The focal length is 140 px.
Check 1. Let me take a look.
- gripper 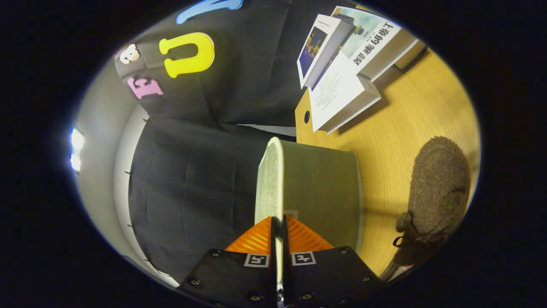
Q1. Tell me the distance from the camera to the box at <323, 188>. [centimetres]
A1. approx. 19.4 cm

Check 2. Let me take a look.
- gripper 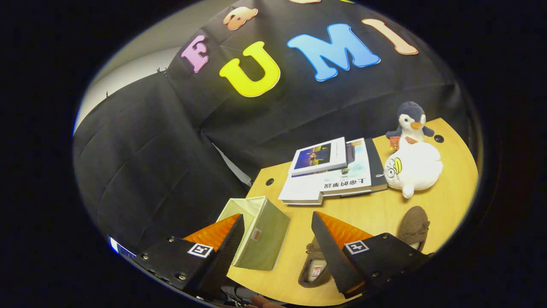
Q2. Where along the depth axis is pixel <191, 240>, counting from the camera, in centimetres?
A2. approx. 7.6 cm

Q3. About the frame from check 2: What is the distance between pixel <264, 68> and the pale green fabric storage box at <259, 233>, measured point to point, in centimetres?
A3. approx. 79.3 cm

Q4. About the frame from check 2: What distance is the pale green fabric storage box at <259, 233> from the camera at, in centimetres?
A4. approx. 32.8 cm

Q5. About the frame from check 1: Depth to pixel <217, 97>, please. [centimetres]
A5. approx. 72.2 cm

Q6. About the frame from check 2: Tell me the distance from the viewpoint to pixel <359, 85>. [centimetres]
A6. approx. 46.3 cm

